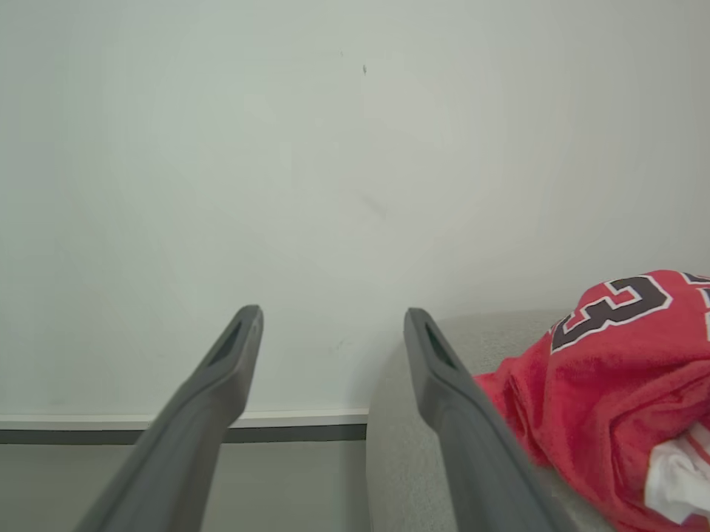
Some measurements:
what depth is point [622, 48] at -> Roughly 43.2 centimeters from the viewpoint.
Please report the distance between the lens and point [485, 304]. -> Roughly 55.7 centimeters.
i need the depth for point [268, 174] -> Maybe 46.2 centimeters.
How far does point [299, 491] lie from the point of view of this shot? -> 55.2 centimeters or so.
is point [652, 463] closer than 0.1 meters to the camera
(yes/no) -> no
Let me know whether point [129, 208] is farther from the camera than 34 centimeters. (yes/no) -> yes
